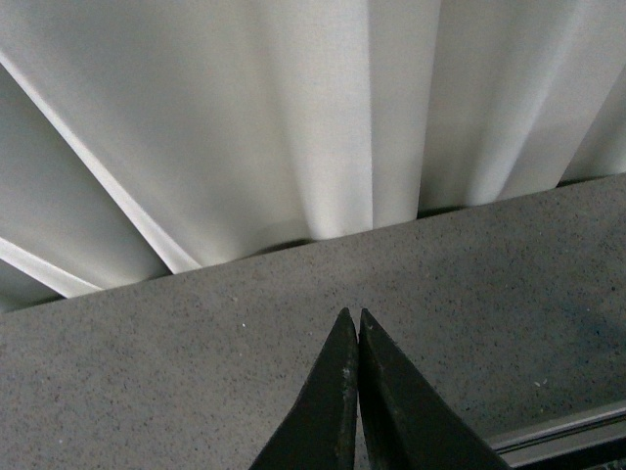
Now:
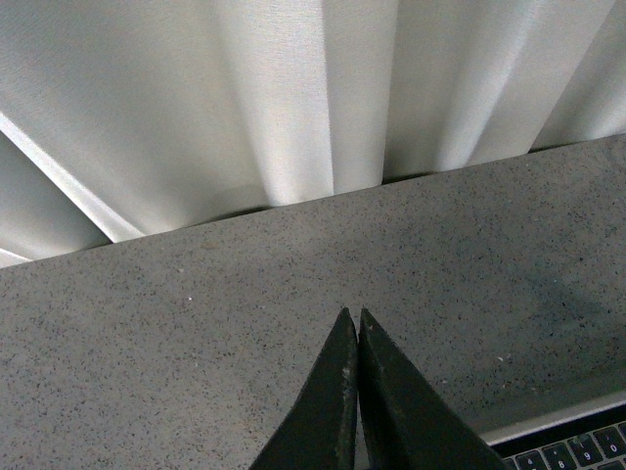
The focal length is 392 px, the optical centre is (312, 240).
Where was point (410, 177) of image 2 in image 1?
[444, 212]
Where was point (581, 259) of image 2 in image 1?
[613, 289]
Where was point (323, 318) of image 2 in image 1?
hidden
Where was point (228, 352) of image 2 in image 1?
[280, 374]
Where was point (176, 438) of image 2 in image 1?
[235, 453]
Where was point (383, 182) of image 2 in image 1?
[419, 216]
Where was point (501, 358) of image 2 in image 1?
[538, 384]
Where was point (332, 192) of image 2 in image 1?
[370, 226]
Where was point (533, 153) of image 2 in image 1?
[561, 187]
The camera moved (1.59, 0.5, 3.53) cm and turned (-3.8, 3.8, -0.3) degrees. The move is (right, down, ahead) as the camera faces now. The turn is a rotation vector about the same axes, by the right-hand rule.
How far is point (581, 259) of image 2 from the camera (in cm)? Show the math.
In image 1: (613, 289)
Lens distortion: small
Corrected for the turn = (613, 289) rotated by (3.8, -3.8, 0.3) degrees = (572, 263)
Shift in x = 572 − 581 = -9 px, too small to triangulate
Depth ≈ 34.4 cm
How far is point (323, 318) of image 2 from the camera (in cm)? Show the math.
In image 1: hidden, so can't triangulate
Depth ≈ 33.4 cm
